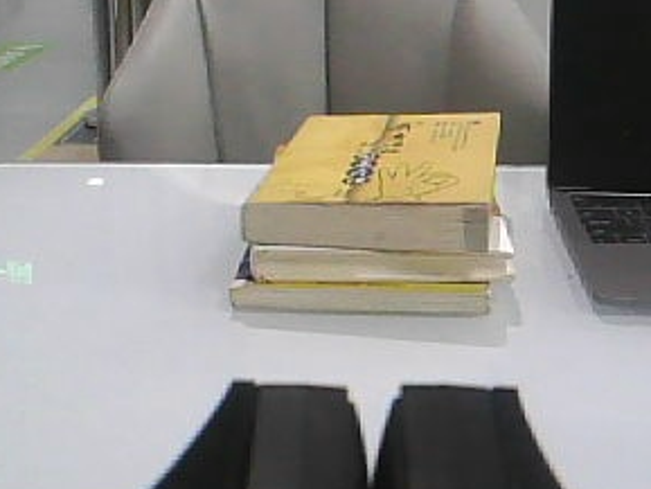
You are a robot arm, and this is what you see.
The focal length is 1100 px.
Query: How much distance separates the camera from the surface at (x=604, y=327)?
Result: about 62.8 cm
Query: Tell me the distance from the camera to the surface at (x=28, y=456).
Result: about 50.8 cm
Query: For this image, is the surface at (x=253, y=215) less than 30 cm away from the camera?
Result: nope
